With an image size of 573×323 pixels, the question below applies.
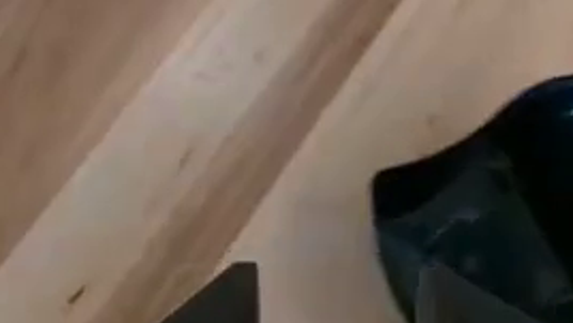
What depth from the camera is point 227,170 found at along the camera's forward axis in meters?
0.188

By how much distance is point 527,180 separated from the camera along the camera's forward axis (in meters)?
0.188

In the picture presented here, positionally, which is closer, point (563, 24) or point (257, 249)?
point (257, 249)

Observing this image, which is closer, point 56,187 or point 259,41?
point 56,187

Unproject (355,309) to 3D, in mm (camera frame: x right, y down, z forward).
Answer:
(20, 42, 196)

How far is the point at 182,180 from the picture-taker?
0.183 metres

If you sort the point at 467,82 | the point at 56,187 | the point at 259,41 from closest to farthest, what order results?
the point at 56,187, the point at 259,41, the point at 467,82

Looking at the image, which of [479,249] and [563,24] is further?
[563,24]

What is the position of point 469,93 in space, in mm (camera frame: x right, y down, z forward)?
(58, -21, 219)

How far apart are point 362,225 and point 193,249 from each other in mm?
50

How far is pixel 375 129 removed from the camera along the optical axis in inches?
8.09

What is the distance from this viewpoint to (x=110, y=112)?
17.8 cm

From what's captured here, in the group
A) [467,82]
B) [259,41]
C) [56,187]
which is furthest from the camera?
[467,82]

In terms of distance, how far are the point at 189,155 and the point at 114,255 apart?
0.033 meters

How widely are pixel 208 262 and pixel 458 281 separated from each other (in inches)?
3.80

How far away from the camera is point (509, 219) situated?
0.610 ft

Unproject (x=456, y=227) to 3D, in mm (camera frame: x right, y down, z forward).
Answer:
(44, 17, 179)

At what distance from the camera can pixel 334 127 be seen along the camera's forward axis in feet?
0.659

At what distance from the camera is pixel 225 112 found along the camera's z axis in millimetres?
189

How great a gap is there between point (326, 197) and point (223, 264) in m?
0.035

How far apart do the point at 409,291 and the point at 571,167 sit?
0.191ft

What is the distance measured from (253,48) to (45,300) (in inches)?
3.40

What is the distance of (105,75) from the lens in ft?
0.587
